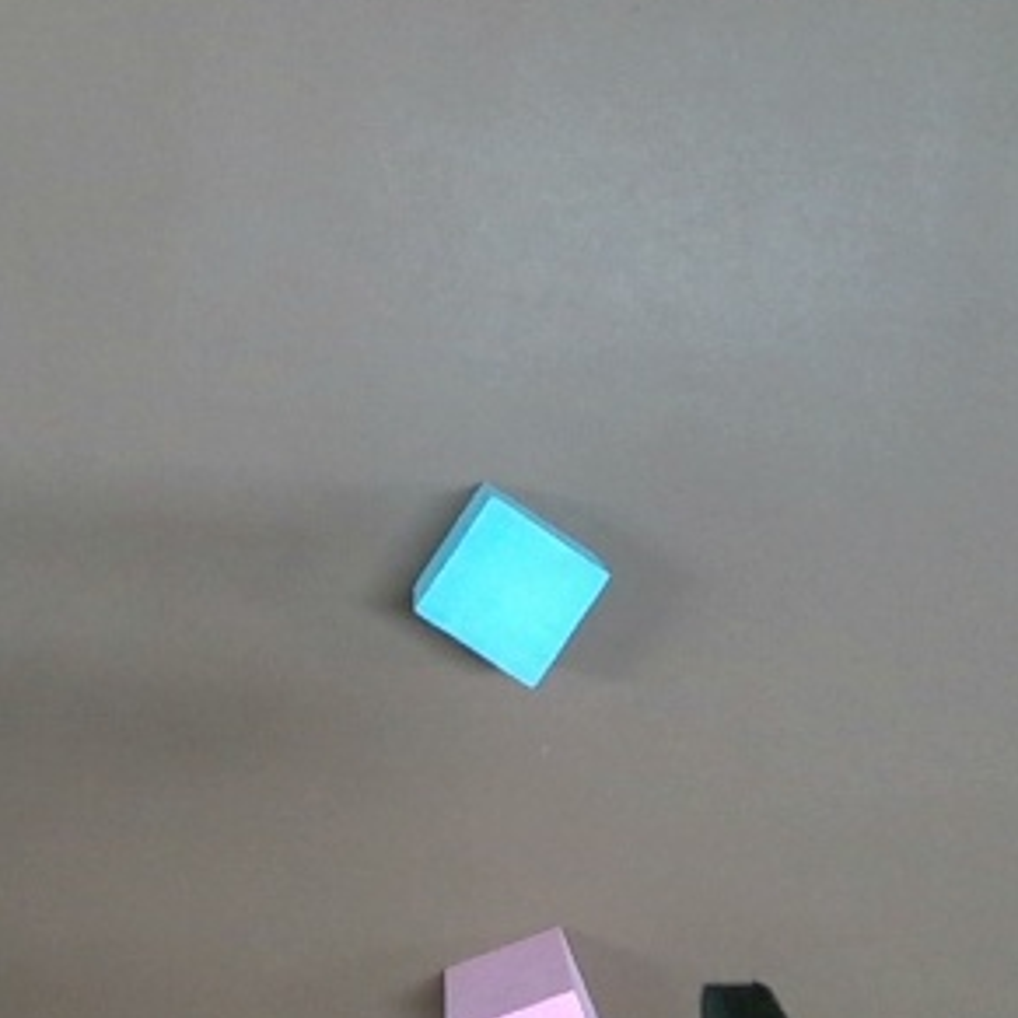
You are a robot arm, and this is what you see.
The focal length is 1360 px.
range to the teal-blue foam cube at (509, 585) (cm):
56.2
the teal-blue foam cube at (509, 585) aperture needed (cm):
6.4
